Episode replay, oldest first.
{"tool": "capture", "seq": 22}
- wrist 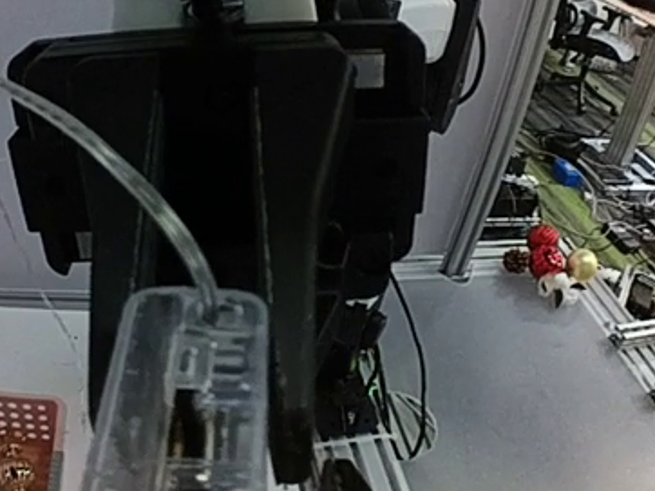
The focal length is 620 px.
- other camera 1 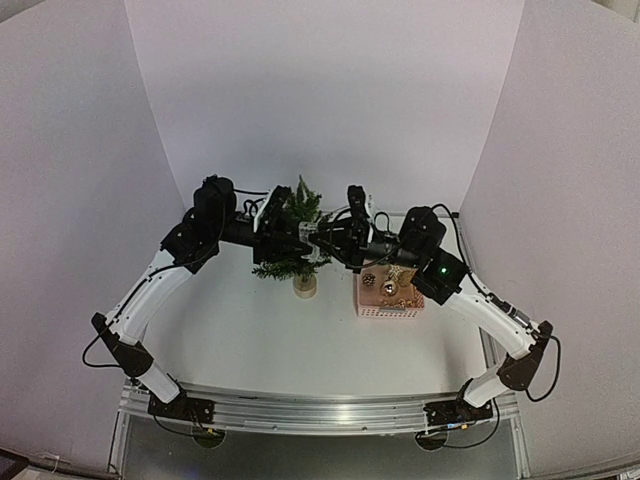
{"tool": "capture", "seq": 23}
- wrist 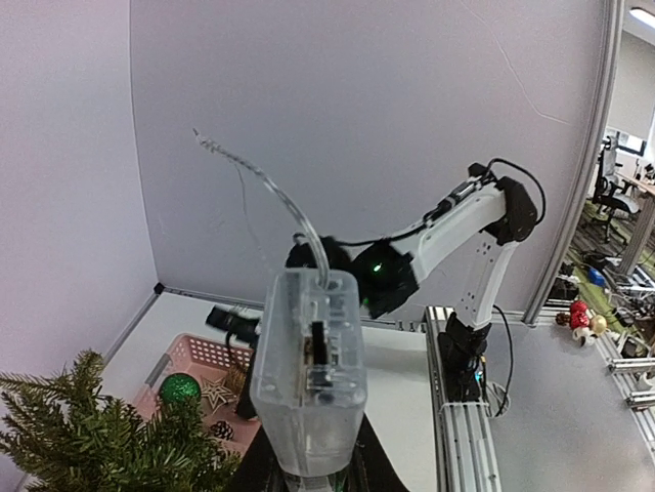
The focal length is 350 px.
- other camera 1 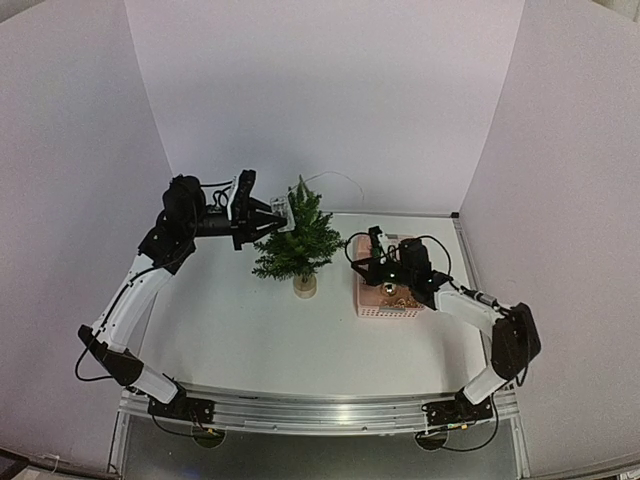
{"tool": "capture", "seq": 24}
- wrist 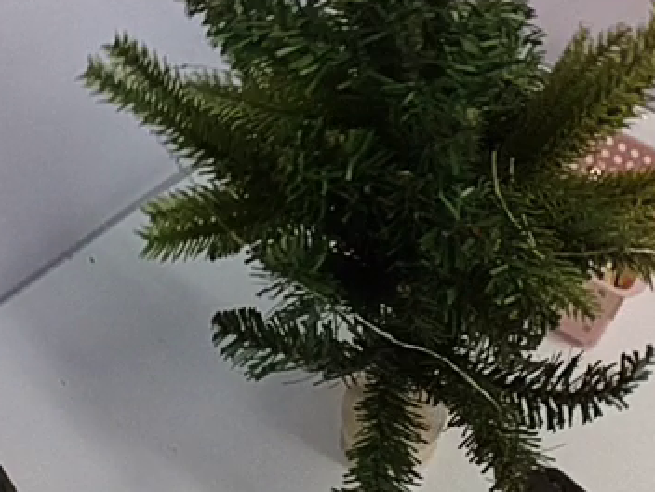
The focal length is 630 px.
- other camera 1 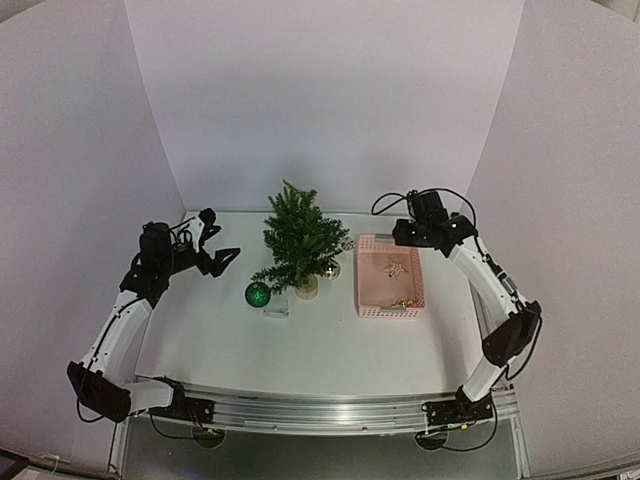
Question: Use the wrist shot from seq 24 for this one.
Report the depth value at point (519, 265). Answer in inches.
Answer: 8.2

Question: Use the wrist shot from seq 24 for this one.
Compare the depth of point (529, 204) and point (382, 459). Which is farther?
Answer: point (382, 459)

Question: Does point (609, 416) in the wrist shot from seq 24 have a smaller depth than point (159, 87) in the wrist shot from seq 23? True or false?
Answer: true

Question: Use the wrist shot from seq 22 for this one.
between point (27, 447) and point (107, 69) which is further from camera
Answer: point (27, 447)

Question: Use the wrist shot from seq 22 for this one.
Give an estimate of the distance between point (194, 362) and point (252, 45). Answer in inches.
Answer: 3.1

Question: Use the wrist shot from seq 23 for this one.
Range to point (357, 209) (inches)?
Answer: 29.9

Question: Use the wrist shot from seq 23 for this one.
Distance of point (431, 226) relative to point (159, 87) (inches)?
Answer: 24.9

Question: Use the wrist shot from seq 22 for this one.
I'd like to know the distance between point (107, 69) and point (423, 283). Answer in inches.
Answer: 33.3

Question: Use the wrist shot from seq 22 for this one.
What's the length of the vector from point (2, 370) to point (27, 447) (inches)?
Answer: 5.2

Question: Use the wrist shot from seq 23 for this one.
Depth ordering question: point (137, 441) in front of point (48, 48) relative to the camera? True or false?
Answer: true

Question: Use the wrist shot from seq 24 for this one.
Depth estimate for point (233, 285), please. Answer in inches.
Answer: 22.7

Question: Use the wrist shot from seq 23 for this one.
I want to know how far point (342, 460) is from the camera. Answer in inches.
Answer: 2.6

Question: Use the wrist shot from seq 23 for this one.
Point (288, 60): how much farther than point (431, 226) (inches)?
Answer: 6.8

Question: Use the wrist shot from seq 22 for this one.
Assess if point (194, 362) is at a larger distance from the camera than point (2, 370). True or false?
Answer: false

